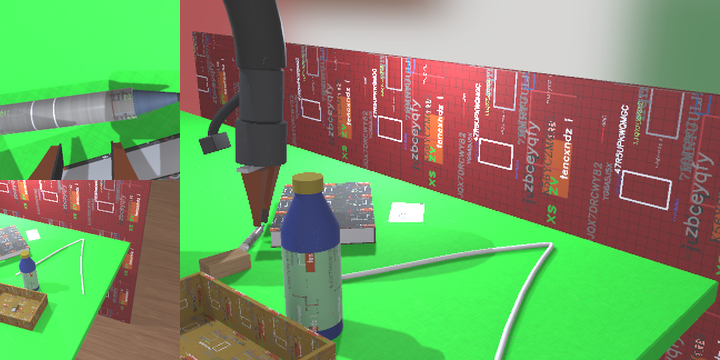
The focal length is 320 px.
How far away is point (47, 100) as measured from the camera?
0.127 metres

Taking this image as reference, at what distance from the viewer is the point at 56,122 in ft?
0.408

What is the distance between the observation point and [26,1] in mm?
119

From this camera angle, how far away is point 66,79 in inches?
5.09
